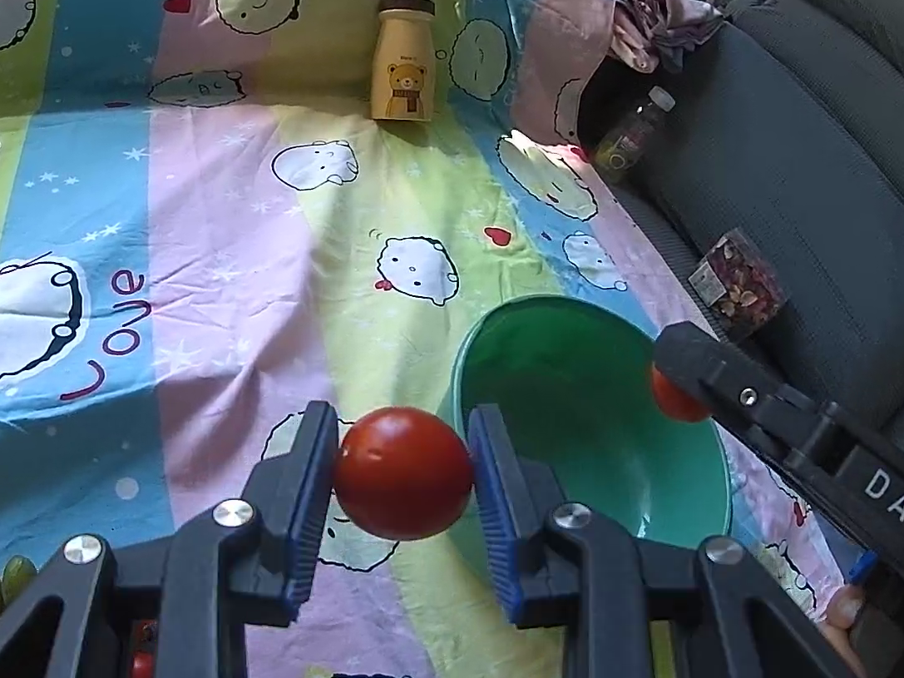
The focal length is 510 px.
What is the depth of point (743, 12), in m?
0.692
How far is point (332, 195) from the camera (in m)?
0.391
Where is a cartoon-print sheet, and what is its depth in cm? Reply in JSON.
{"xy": [76, 205], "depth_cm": 31.3}
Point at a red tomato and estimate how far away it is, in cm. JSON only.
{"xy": [405, 468], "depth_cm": 9.7}
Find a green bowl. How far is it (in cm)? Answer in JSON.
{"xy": [562, 368], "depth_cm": 35.7}
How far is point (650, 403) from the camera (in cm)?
33.1
